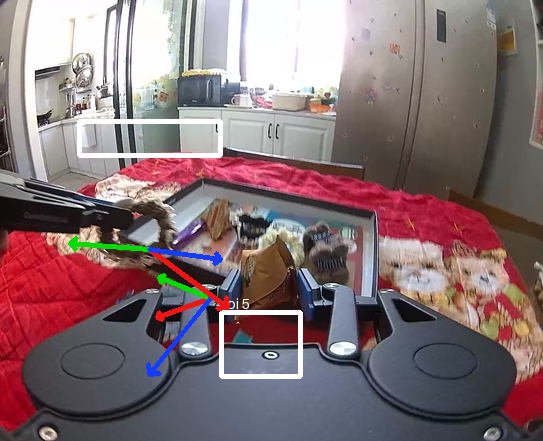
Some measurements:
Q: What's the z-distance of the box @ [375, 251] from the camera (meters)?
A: 0.294
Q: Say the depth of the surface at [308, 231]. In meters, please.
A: 0.330
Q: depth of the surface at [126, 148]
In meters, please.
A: 1.723
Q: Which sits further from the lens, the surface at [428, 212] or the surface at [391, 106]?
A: surface at [391, 106]
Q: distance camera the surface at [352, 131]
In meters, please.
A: 1.267
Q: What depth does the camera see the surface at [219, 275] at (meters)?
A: 0.243
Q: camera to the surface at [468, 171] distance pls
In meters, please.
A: 1.085
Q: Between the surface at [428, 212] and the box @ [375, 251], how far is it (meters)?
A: 0.269
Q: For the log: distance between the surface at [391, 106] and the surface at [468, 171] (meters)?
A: 0.584
